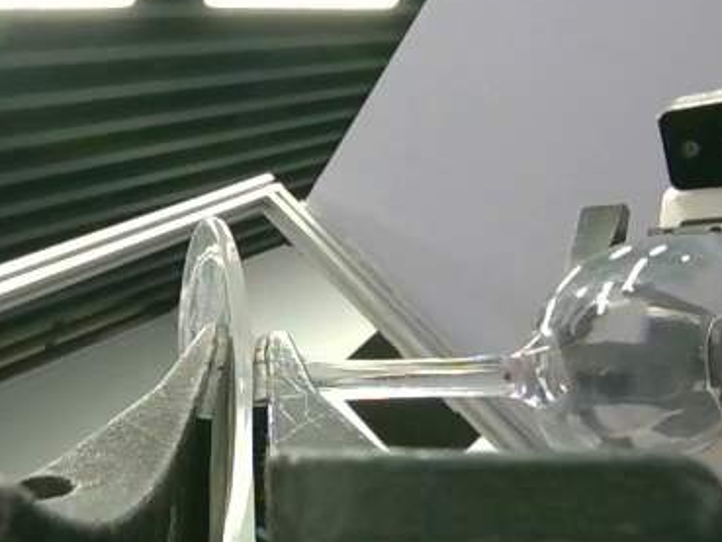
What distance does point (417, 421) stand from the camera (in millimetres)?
1096

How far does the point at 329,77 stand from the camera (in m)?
3.48

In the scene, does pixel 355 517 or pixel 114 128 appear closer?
pixel 355 517

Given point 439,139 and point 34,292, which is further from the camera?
point 439,139

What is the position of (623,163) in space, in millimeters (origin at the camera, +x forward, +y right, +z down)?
(733, 239, -100)

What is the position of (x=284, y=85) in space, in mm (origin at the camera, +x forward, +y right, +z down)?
(3271, -331, -799)

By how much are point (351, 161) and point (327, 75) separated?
2648 mm

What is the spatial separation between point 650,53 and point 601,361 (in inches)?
23.05

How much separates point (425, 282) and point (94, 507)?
0.88 m

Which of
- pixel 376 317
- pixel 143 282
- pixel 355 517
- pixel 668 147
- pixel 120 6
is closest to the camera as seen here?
pixel 355 517

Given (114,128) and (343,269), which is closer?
(343,269)

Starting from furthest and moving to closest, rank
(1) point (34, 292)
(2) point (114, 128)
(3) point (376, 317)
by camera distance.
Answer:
(2) point (114, 128) > (3) point (376, 317) > (1) point (34, 292)

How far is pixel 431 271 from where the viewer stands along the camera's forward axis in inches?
35.41

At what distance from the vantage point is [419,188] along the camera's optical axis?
87.4 cm

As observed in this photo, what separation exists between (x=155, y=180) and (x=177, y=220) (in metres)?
2.27

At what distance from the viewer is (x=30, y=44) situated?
2103 millimetres

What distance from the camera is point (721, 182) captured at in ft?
1.23

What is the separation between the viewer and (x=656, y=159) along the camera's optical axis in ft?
2.34

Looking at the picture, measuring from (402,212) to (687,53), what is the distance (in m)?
0.34

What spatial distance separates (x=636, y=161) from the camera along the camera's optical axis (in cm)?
72.5

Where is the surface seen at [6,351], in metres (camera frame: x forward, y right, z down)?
(3.029, -1.452, 0.331)

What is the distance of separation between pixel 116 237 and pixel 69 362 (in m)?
2.78

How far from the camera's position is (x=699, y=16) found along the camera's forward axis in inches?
25.94
